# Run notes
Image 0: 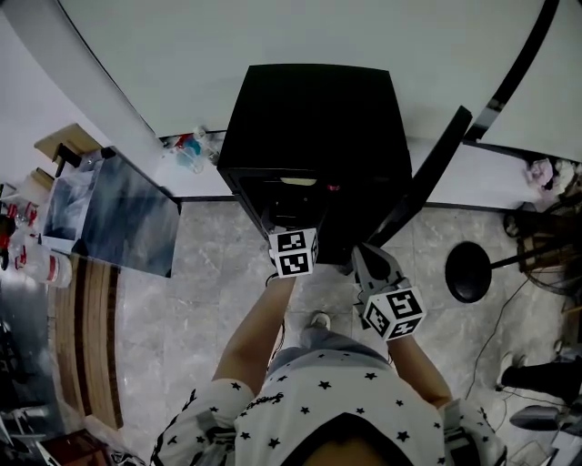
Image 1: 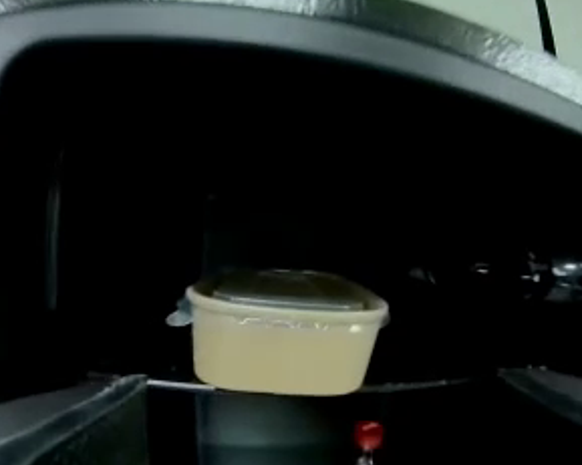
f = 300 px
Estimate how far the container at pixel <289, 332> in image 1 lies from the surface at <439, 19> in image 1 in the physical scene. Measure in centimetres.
Looks like 14.3cm.
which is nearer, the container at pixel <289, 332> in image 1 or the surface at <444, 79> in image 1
The nearer one is the surface at <444, 79> in image 1.
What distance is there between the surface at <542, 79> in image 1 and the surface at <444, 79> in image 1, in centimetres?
Estimated: 5.1cm.
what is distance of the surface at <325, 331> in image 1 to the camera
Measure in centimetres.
I'd say 13.6cm.
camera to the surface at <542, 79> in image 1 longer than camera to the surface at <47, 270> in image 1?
Nope.
